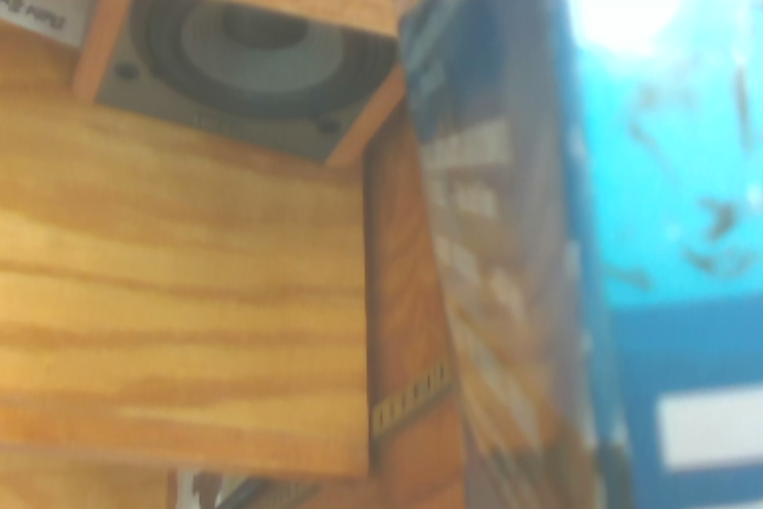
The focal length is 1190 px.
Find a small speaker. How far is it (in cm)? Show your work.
Position in the image: (253, 75)
Opposite edges: (113, 45), (390, 107)
Size in the image = sqrt((390 - 113)^2 + (107 - 45)^2) = 284 px
Real size ≈ 13.3 cm
Depth = focal length * real size / size in the image = 1190 * 13.3 / 284 = 55.7 cm
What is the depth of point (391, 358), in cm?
55.6
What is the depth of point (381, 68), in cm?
53.9
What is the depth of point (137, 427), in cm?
51.9
